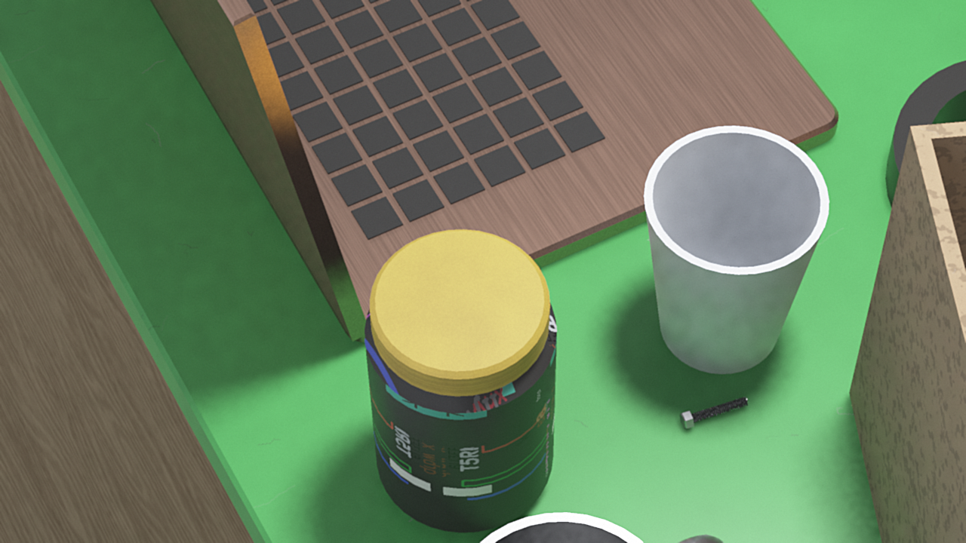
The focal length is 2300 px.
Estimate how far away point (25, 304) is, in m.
2.052
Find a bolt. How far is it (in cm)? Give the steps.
Pixel: (711, 412)
Opposite edges: (680, 421), (747, 401)
Span in the image = √((747 − 680)² + (421 − 401)²) = 70 px
Real span ≈ 2.8 cm
Depth = focal length × real span ÷ span in the image = 2300 × 2.8 ÷ 70 = 92.0 cm
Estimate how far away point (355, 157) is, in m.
0.962
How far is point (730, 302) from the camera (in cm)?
85.9
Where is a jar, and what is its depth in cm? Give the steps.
Pixel: (462, 379)
Opposite edges: (369, 381), (555, 381)
Span in the image = 555 − 369 = 186 px
Real span ≈ 6.6 cm
Depth = focal length × real span ÷ span in the image = 2300 × 6.6 ÷ 186 = 81.6 cm
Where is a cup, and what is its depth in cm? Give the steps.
Pixel: (730, 224)
Opposite edges: (652, 259), (818, 238)
Span in the image = √((818 − 652)² + (259 − 238)²) = 167 px
Real span ≈ 6.3 cm
Depth = focal length × real span ÷ span in the image = 2300 × 6.3 ÷ 167 = 86.8 cm
